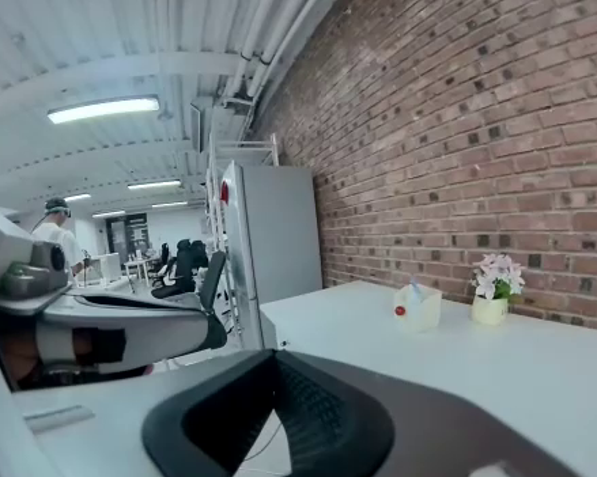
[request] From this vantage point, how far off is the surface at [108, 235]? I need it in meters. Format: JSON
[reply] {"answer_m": 3.390}
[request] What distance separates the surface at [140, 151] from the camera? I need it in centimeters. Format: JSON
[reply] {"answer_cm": 277.8}
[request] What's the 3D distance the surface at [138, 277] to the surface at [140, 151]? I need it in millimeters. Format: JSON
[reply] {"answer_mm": 2897}
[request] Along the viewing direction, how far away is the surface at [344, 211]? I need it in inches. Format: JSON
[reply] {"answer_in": 47.9}
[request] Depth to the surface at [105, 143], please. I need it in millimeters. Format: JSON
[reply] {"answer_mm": 2291}
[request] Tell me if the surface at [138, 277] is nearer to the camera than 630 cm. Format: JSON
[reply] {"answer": true}
